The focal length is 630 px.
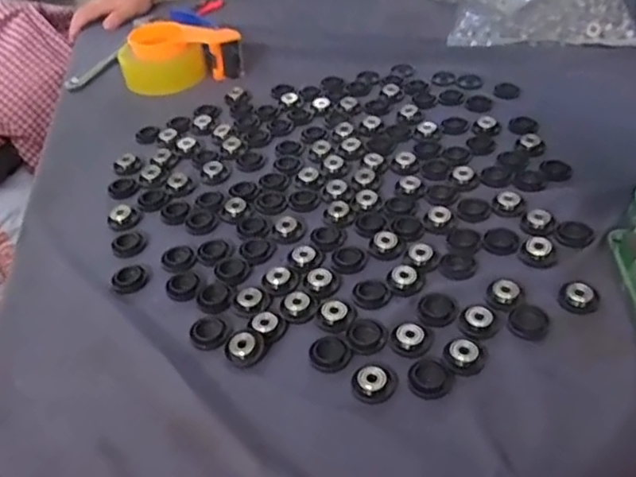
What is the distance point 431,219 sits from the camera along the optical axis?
61.9 centimetres

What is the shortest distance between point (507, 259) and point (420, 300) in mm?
96

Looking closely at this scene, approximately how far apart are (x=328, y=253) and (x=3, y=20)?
32.22 inches

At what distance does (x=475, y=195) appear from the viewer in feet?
2.134

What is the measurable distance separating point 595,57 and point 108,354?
730mm

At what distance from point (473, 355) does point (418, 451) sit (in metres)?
0.091

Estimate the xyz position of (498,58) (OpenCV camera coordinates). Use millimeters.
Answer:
(251, -251, 881)

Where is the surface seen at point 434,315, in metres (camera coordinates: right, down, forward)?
(0.099, 0.065, 0.537)

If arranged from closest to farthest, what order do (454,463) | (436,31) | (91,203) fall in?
1. (454,463)
2. (91,203)
3. (436,31)

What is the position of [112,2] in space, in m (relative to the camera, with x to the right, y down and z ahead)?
(-0.335, -0.384, 1.031)

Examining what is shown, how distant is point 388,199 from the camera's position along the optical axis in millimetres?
661

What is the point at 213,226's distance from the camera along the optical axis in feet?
2.112

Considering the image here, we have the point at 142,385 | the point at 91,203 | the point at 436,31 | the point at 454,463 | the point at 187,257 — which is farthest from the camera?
the point at 436,31

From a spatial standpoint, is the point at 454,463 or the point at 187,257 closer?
the point at 454,463

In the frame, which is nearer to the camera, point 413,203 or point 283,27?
point 413,203

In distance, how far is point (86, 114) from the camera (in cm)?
82.5

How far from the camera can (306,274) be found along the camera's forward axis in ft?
1.903

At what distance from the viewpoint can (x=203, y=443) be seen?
0.459 metres

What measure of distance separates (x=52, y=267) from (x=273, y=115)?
331mm

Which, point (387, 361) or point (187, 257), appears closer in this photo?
point (387, 361)

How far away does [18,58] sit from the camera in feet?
3.542

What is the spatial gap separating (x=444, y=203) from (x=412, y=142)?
0.121m

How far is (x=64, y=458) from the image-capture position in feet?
1.489
